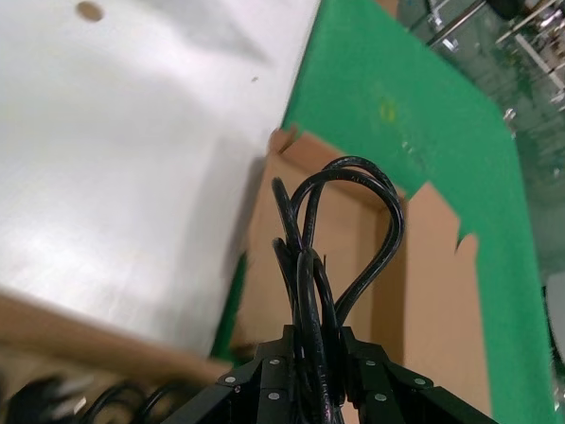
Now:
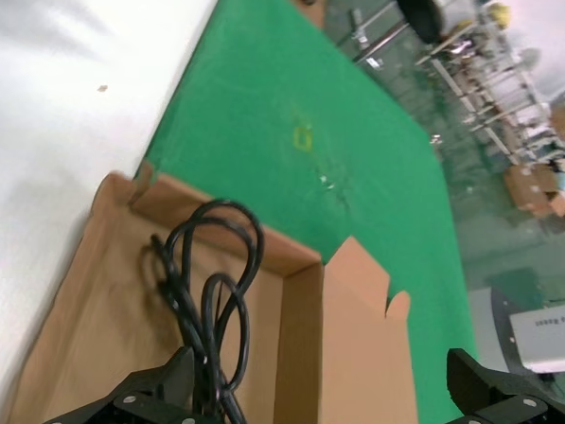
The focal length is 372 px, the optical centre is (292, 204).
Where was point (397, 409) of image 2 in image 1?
[464, 318]
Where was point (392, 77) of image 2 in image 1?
[469, 57]
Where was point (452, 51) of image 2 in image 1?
[539, 24]
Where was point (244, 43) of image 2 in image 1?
[340, 39]
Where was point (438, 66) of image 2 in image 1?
[522, 42]
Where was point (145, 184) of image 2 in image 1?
[290, 139]
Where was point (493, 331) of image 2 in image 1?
out of view
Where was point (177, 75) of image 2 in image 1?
[297, 68]
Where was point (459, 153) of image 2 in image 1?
[546, 135]
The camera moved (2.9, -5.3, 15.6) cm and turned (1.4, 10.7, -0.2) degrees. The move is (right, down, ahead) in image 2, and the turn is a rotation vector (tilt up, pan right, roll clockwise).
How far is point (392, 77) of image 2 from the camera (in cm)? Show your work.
In image 1: (469, 57)
Lens distortion: small
Corrected for the turn = (469, 57) rotated by (-1.4, -10.7, 0.2) degrees = (389, 77)
Shift in x = 389 - 392 = -3 px, too small to triangulate
Estimated depth ~ 355.1 cm
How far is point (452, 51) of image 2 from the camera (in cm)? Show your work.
In image 1: (539, 24)
Lens distortion: small
Corrected for the turn = (539, 24) rotated by (-1.4, -10.7, 0.2) degrees = (448, 52)
Shift in x = 448 - 452 = -4 px, too small to triangulate
Estimated depth ~ 430.6 cm
